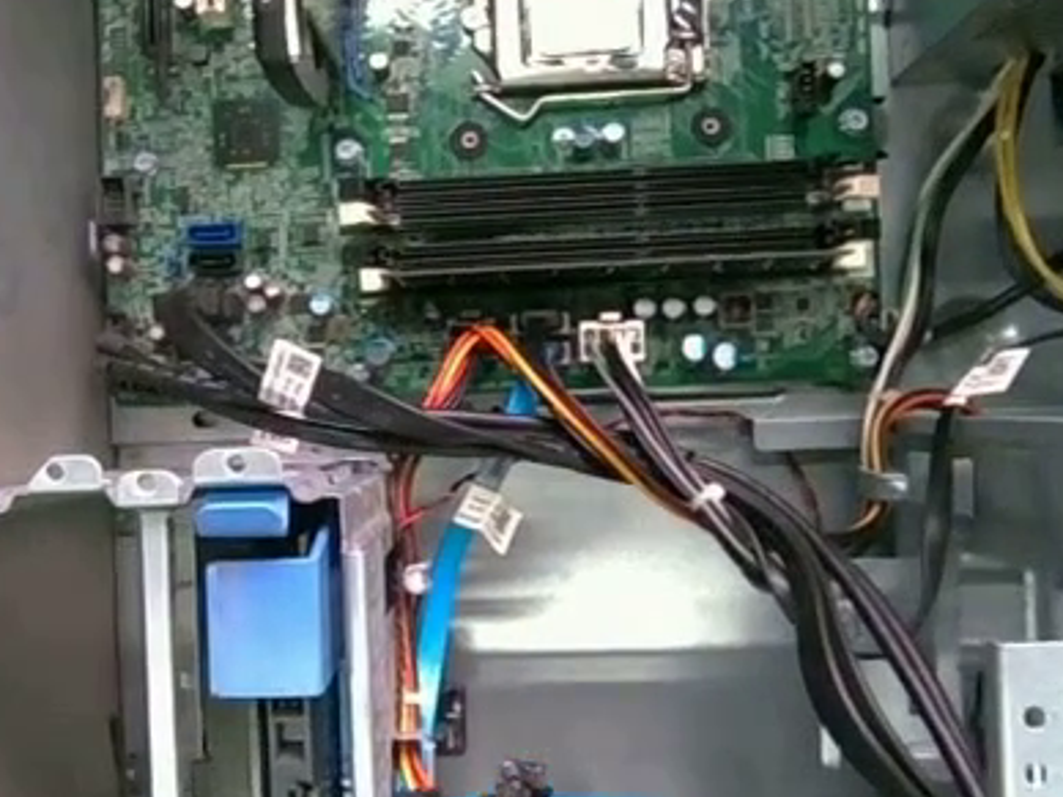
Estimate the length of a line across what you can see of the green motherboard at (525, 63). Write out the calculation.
Real span: about 24.2 cm
Edge pixels: (103, 68), (867, 59)
Span in the image = sqrt((867 - 103)^2 + (68 - 59)^2) = 764 px
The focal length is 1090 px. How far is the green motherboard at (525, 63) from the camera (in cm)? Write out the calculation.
Depth = focal length * real span / span in the image = 1090 * 24.2 / 764 = 34.5 cm
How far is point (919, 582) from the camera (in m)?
0.285
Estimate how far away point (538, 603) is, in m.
0.360
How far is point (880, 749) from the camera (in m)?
0.229
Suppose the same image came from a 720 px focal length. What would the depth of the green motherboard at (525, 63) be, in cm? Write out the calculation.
Depth = focal length * real span / span in the image = 720 * 24.2 / 764 = 22.8 cm
